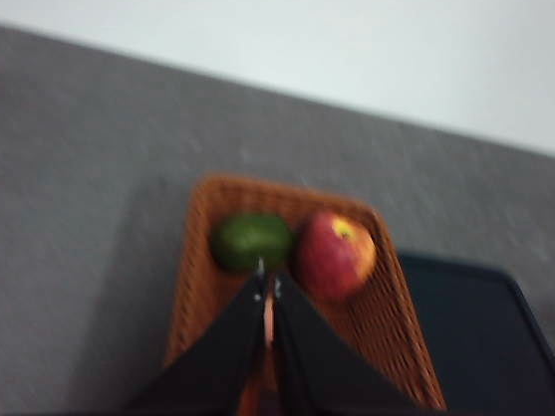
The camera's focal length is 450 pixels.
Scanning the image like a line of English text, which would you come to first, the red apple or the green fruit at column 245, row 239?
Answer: The green fruit.
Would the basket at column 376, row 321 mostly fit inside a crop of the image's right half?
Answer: Yes.
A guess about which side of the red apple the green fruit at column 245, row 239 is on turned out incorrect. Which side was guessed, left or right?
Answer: Right.
